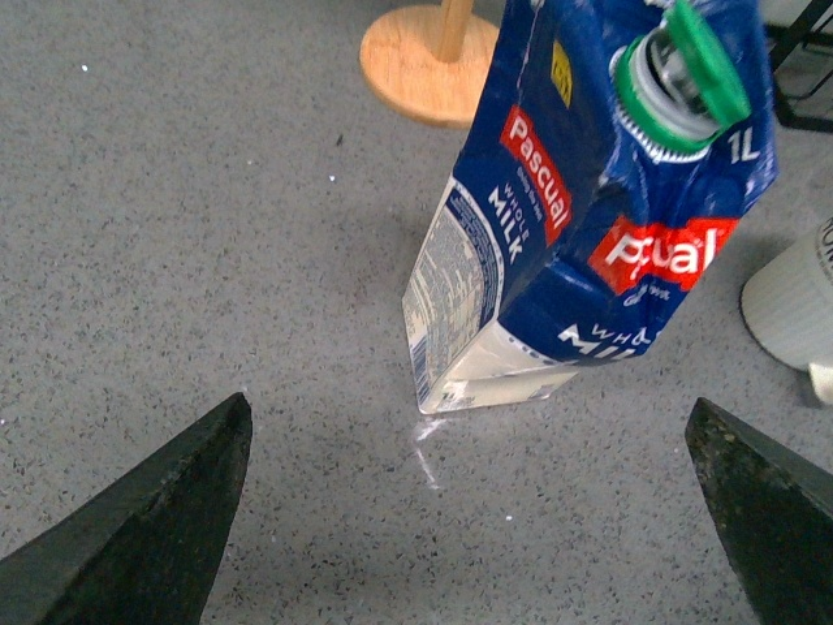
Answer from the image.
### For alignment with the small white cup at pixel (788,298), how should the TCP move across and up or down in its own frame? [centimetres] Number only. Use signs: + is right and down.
(+20.7, +7.2)

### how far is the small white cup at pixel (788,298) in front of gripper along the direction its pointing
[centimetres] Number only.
18.6

